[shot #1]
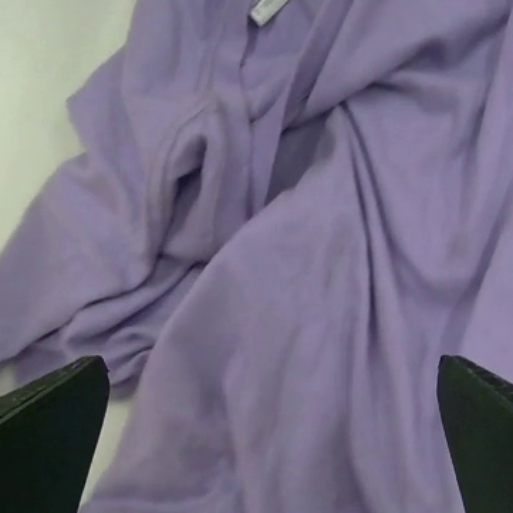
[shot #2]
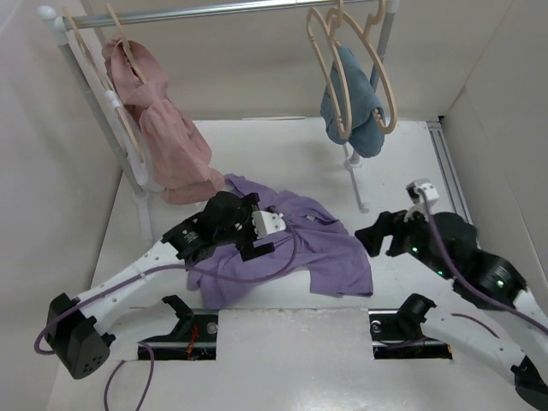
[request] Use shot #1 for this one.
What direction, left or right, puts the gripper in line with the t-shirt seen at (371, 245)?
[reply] right
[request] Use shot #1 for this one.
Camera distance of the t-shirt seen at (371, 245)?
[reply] about 25.6 centimeters
